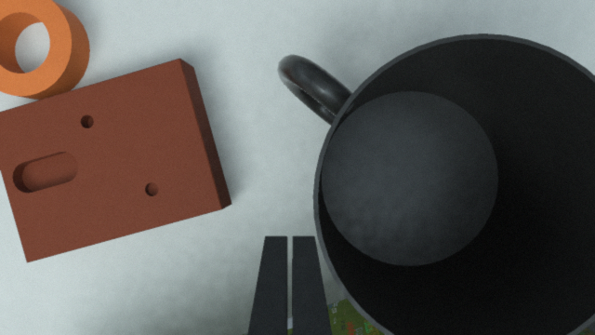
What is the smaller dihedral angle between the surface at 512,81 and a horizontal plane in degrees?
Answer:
90
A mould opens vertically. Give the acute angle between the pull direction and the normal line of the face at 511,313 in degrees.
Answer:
90
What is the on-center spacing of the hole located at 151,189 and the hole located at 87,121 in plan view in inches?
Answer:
2
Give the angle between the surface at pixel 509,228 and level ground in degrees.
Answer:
90
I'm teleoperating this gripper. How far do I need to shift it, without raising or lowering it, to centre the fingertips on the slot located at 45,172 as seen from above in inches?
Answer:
5
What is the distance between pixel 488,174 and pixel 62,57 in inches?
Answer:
9
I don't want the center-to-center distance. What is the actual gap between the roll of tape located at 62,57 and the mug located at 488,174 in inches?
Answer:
5
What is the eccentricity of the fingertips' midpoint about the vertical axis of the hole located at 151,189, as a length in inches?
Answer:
3
